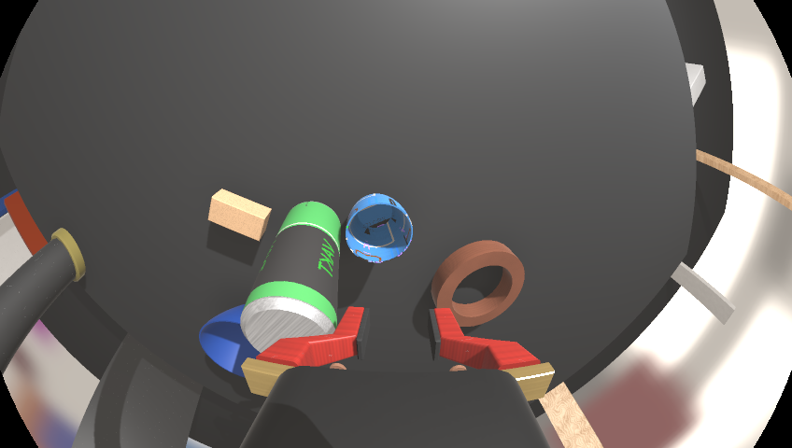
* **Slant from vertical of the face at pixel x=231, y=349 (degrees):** 27°
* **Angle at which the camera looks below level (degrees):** 63°
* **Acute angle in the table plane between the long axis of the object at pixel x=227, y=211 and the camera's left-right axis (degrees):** 27°
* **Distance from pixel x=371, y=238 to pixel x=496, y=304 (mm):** 180 millimeters
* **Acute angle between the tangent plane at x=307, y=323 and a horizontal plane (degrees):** 2°
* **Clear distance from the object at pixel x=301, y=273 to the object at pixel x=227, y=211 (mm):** 16 millimeters
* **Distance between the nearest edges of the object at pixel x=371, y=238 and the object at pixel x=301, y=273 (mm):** 7 millimeters
